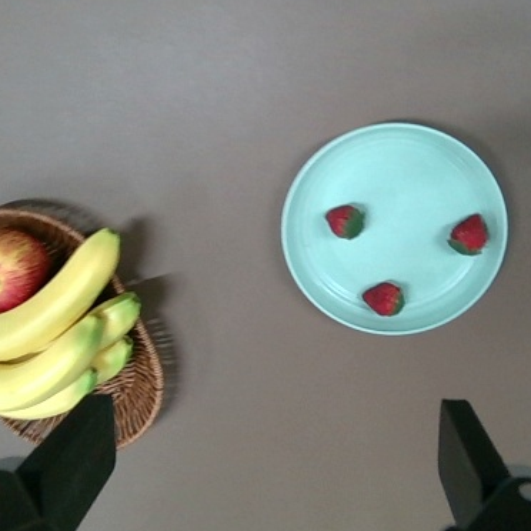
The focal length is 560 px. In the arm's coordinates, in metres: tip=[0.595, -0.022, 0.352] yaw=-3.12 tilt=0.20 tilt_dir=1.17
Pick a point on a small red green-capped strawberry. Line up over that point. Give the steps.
Small red green-capped strawberry: pixel (344, 219)
Spot straight below the gripper: (333, 186)
Error right in the image ≈ 0.011 m
Error up in the image ≈ -0.023 m
Image right, in the arm's axes = (cos(yaw), sin(yaw)) = (cos(-3.12), sin(-3.12)) = (-1.000, -0.022)
Image up, in the arm's axes = (-sin(yaw), cos(yaw)) = (0.022, -1.000)
Move = error right × image right + error up × image up = 0.011 × (-1.000, -0.022) + (-0.023) × (0.022, -1.000) = (-0.012, 0.023) m
Target = tip + move = (0.595, -0.022) + (-0.012, 0.023) = (0.583, 0.001) m
Length of the move = √((-0.012)² + 0.023²) = 0.026 m
Lined up before the move (within 0.02 m)? 0.026 ≥ 0.02, so no
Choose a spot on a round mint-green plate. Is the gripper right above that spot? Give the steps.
Round mint-green plate: pixel (417, 180)
Spot straight below the gripper: (333, 186)
Error right in the image ≈ 0.075 m
Error up in the image ≈ 0.005 m
Image right, in the arm's axes = (cos(yaw), sin(yaw)) = (cos(-3.12), sin(-3.12)) = (-1.000, -0.022)
Image up, in the arm's axes = (-sin(yaw), cos(yaw)) = (0.022, -1.000)
Move = error right × image right + error up × image up = 0.075 × (-1.000, -0.022) + 0.005 × (0.022, -1.000) = (-0.075, -0.007) m
Target = tip + move = (0.595, -0.022) + (-0.075, -0.007) = (0.520, -0.029) m
Length of the move = √((-0.075)² + (-0.007)²) = 0.075 m
Lined up (within 0.02 m)? 0.075 ≥ 0.02, so no
